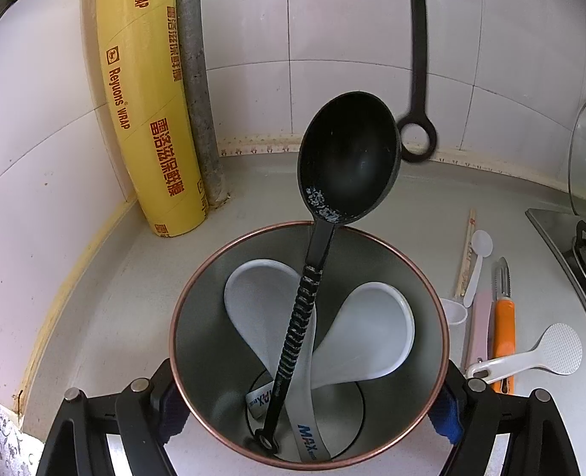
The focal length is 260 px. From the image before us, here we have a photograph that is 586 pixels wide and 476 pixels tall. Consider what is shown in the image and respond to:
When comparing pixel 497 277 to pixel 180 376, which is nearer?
pixel 180 376

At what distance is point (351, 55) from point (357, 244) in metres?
0.348

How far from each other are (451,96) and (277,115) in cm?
28.8

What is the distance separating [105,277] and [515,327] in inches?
18.60

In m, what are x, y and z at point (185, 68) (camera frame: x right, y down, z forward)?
(-0.127, -0.200, 0.240)

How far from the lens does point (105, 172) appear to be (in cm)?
25.7

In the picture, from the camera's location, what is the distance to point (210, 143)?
32.0cm

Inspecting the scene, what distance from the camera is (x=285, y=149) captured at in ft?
1.339

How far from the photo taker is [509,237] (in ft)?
0.987

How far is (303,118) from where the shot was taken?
389 mm

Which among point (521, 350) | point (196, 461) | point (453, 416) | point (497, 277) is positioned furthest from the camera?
point (497, 277)

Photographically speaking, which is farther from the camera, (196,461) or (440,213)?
(440,213)

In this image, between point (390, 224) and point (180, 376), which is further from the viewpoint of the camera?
point (390, 224)

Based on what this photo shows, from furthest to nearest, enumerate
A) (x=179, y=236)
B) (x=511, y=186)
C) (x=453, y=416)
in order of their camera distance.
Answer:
(x=511, y=186) > (x=179, y=236) > (x=453, y=416)

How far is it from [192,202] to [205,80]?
6.20 inches

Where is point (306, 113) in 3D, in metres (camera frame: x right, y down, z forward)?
(0.019, -0.199, 0.383)

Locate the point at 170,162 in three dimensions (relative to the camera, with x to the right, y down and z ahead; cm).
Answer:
(-13.9, -8.7, 26.7)

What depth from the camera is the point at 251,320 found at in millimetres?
109

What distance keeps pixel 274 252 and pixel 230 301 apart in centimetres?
2.9

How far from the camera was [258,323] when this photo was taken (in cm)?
10.9

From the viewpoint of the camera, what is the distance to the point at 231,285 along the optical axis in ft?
0.355

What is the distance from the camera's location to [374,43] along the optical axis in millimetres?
294

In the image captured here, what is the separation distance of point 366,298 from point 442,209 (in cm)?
32.6
